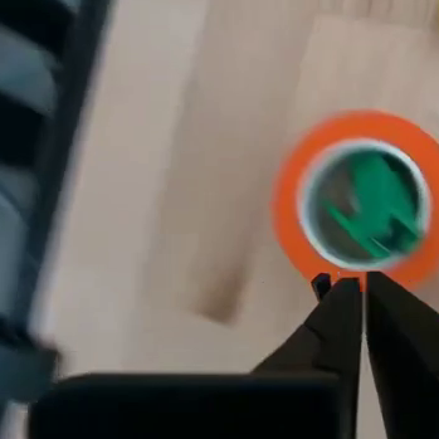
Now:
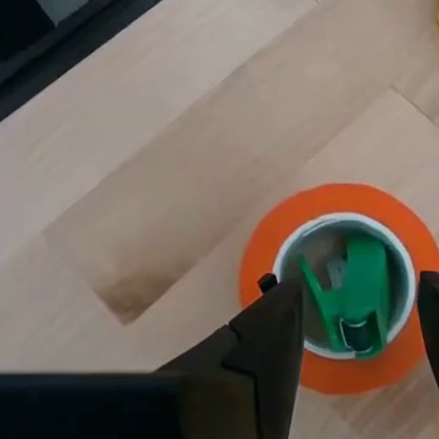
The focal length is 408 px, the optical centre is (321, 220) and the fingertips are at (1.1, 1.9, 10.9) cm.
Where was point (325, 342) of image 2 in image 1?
[369, 258]
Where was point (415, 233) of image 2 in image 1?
[402, 132]
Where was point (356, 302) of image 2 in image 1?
[377, 217]
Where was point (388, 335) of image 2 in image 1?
[421, 223]
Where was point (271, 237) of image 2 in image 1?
[287, 205]
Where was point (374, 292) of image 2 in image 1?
[385, 202]
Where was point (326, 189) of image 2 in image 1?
[311, 135]
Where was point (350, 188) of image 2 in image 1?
[330, 123]
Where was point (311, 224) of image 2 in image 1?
[309, 174]
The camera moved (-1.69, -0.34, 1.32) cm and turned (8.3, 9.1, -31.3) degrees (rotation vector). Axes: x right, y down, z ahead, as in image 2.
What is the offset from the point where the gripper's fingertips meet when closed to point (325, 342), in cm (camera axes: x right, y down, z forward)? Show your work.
Same point in image 1: (369, 258)
Lens distortion: small
Corrected for the turn = (369, 258) rotated by (-8.3, -9.1, 31.3) degrees = (264, 319)
Shift in x = 264 - 325 = -61 px
Pixels from centre = 264 - 321 = -57 px
Depth = (focal length * move right - pixels from centre * move ahead) / shift = (408 * (-1.69) - (-57) * 1.32) / (-61) = (-689.52 - (-75.24)) / (-61) = -614.28 / (-61) = 10.1 cm
Right of the camera = (x - centre x) * depth / focal length = (325 - 321) * 10.1 / 408 = 0.1 cm
Down from the camera = (y - centre y) * depth / focal length = (342 - 220) * 10.1 / 408 = 3.0 cm
From the fingertips = (right, down, depth) - fingertips = (0.1, 3.0, 10.1) - (1.1, 1.9, 10.9) = (-1.0, 1.1, -0.8) cm
Between the fingers? yes
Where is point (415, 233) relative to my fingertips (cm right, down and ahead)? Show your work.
Same point in image 1: (402, 132)
Lens distortion: small
Corrected for the turn = (402, 132) rotated by (-8.3, -9.1, 31.3) degrees = (355, 227)
Shift in x = 355 - 415 = -60 px
Pixels from centre = 355 - 321 = 34 px
Depth = (focal length * move right - pixels from centre * move ahead) / shift = (408 * (-1.69) - 34 * 1.32) / (-60) = (-689.52 - 44.88) / (-60) = -734.4 / (-60) = 12.2 cm
Right of the camera = (x - centre x) * depth / focal length = (415 - 321) * 12.2 / 408 = 2.8 cm
Down from the camera = (y - centre y) * depth / focal length = (233 - 220) * 12.2 / 408 = 0.4 cm
From the fingertips = (right, down, depth) - fingertips = (2.8, 0.4, 12.2) - (1.1, 1.9, 10.9) = (1.7, -1.5, 1.3) cm
Between the fingers? no
